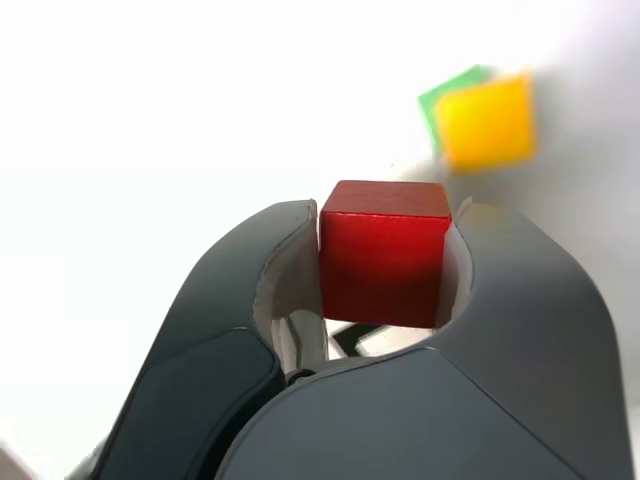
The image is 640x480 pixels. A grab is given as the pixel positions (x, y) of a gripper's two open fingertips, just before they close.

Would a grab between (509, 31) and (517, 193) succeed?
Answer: Yes

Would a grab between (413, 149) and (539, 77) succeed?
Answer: Yes

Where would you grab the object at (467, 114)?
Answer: [[420, 137], [537, 111]]

